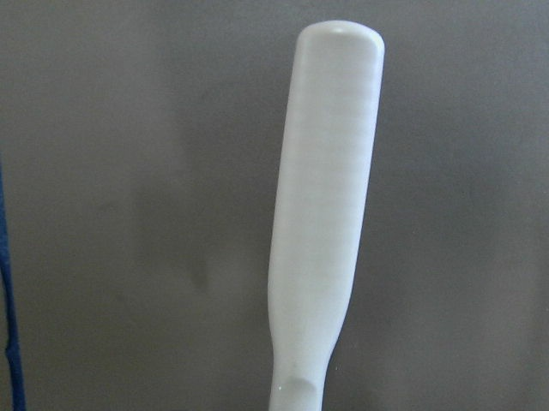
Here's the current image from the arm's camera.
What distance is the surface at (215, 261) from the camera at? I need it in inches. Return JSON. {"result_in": 9.4}
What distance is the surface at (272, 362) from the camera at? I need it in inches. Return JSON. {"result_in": 9.5}
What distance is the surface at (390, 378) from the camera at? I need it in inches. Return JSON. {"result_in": 9.3}
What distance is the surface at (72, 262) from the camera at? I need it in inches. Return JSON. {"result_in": 9.6}
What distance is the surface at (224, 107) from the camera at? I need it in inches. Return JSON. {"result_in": 9.1}
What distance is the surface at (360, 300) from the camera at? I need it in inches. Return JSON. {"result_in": 9.2}
